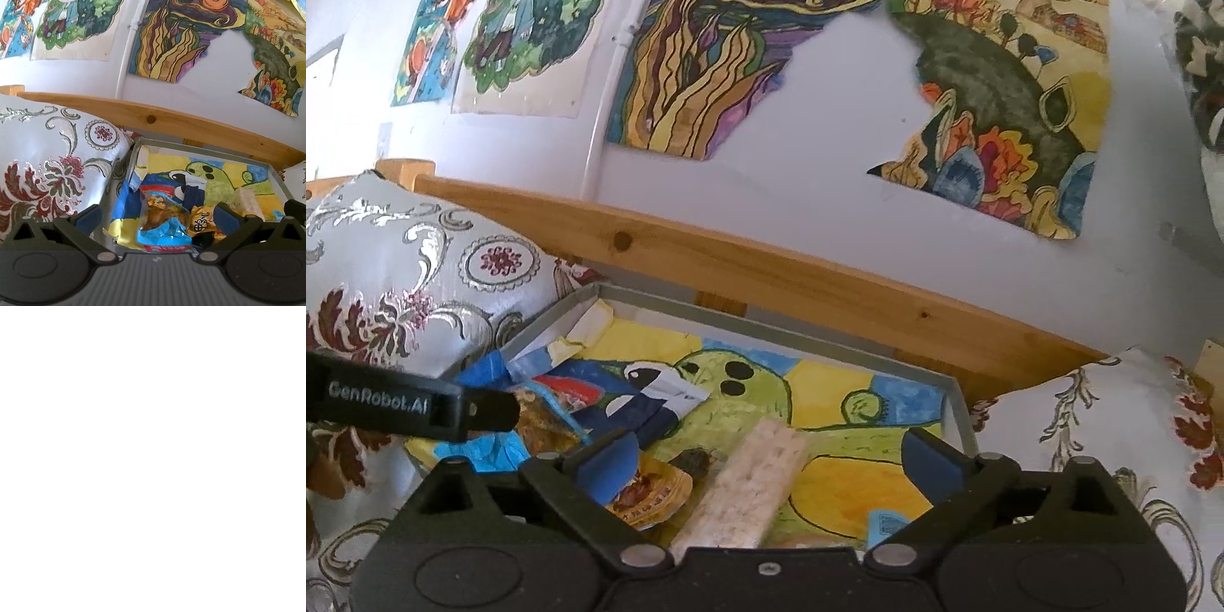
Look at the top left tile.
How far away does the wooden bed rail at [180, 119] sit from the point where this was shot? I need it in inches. The wooden bed rail at [180, 119] sits about 14.9 inches away.
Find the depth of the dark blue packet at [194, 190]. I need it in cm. Somewhere near 30.4 centimetres.
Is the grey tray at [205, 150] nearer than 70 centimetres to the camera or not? yes
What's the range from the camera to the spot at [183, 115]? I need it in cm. Its depth is about 37.6 centimetres.
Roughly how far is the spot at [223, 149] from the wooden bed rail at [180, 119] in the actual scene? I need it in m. My estimate is 0.131 metres.
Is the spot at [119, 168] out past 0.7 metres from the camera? no
